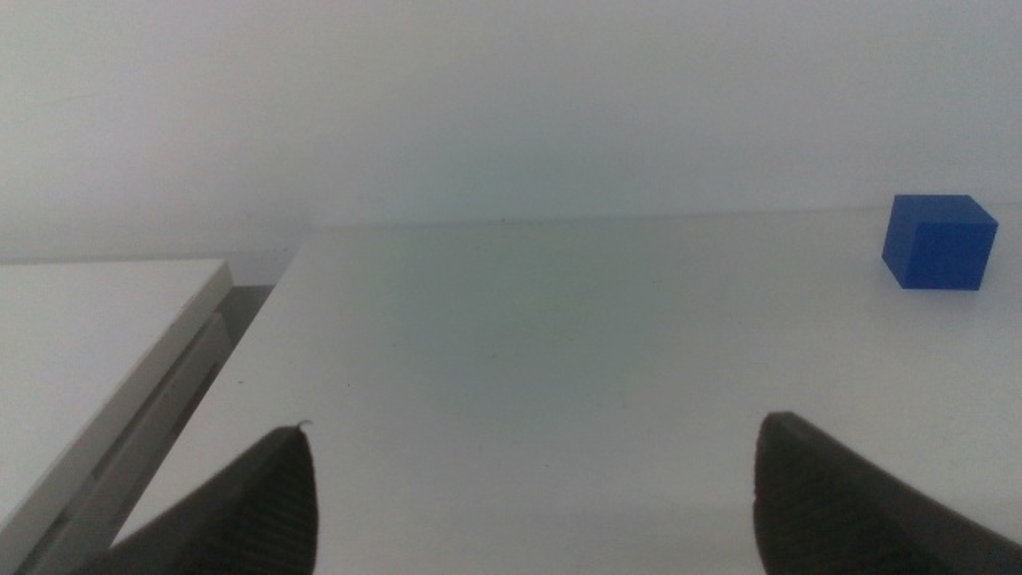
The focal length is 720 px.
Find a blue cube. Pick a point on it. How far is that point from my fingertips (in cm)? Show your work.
Where the fingertips would meet: at (541, 465), depth ≈ 11.9 cm
Blue cube: at (942, 230), depth ≈ 47.3 cm
Ahead = object depth − fingertip depth = 47.3 − 11.9 = 35.4 cm
Right of the fingertips ≈ 27.2 cm
Down from the fingertips ≈ -6.8 cm
Total distance = √(ahead² + right² + down²) = √(35.4² + 27.2² + (-6.8)²) = 45.2 cm
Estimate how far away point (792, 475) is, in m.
0.10
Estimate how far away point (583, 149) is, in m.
0.61
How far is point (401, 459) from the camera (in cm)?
37.9
